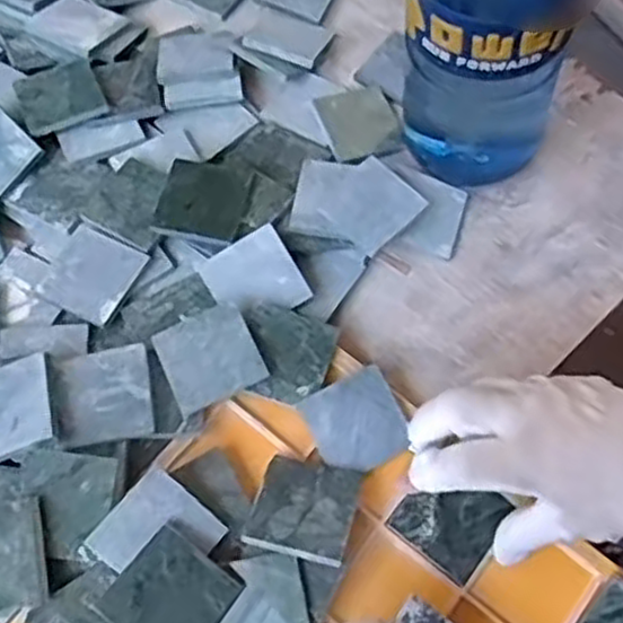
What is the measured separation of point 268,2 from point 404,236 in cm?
20.1

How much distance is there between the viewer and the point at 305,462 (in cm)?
43.6

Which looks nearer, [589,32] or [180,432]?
[180,432]

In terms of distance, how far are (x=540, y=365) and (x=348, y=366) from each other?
0.109 metres

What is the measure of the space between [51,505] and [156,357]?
0.298 ft

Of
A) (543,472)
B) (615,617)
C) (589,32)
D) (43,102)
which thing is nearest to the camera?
(543,472)

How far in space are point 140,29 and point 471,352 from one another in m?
0.313

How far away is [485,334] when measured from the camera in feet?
1.546

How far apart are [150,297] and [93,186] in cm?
8.4

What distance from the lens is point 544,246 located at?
1.612 ft

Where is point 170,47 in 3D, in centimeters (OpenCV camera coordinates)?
(-9.1, -17.2, 54.6)

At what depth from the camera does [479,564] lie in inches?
16.56

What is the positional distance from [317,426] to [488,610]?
0.126 meters

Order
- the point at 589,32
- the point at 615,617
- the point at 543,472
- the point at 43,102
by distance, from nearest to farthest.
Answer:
the point at 543,472 < the point at 615,617 < the point at 43,102 < the point at 589,32

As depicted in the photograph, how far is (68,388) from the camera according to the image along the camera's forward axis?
1.445ft

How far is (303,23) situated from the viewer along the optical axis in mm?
555

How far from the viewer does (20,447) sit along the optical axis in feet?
1.383

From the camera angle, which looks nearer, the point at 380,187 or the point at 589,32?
the point at 380,187

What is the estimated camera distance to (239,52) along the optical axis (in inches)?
21.05

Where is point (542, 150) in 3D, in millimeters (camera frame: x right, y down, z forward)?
(145, -101, 515)

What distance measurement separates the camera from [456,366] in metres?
0.462

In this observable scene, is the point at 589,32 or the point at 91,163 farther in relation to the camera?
the point at 589,32

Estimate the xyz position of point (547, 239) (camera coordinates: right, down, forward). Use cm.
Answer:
(14.3, -4.3, 49.3)
